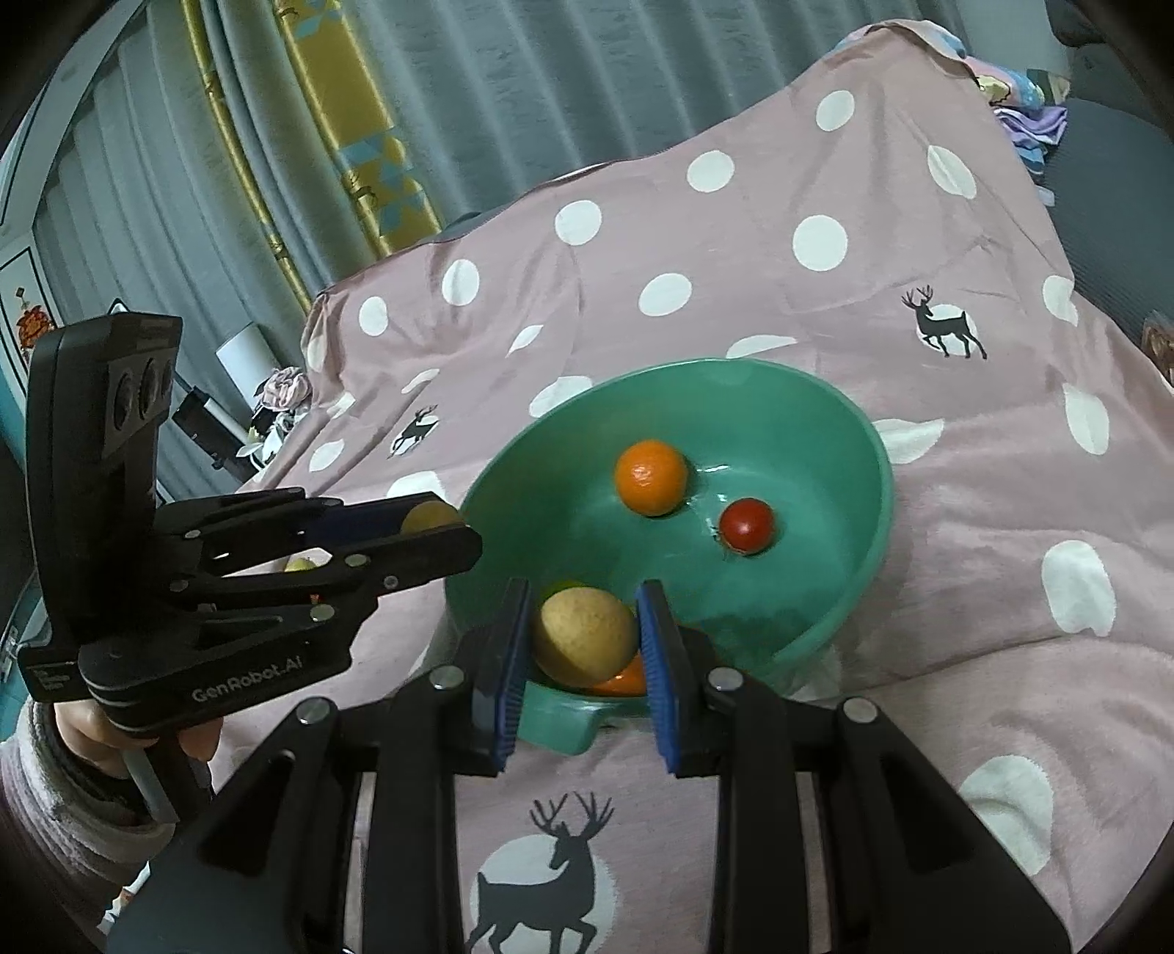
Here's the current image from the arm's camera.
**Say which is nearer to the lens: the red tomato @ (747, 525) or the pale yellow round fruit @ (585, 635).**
The pale yellow round fruit.

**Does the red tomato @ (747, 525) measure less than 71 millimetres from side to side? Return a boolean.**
True

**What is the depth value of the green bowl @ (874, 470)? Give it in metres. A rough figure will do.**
Roughly 0.16 metres.

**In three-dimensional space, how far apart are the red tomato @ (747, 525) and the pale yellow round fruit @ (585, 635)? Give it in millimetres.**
Roughly 147 millimetres.

